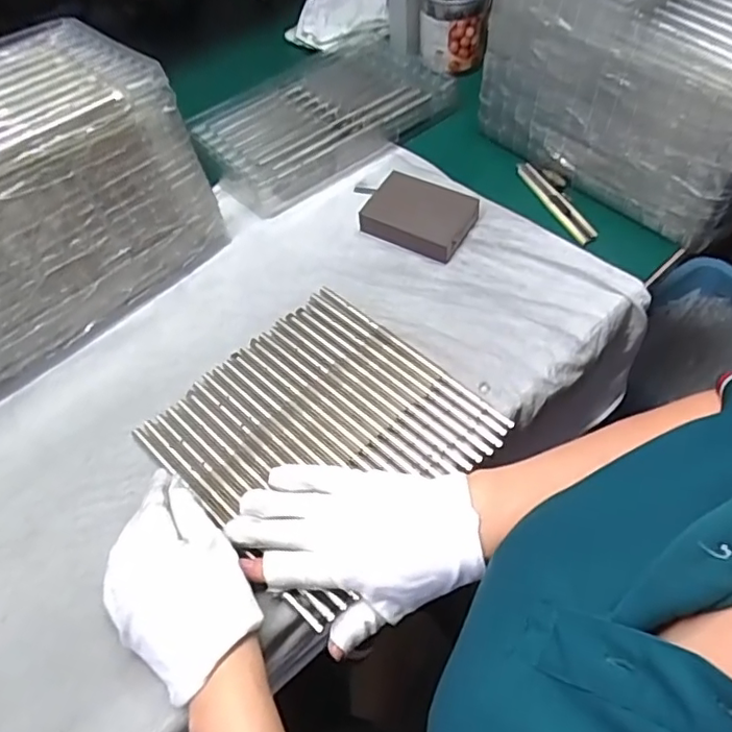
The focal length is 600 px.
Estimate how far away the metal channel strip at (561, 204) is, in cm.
60.3
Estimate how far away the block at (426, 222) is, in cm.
59.2
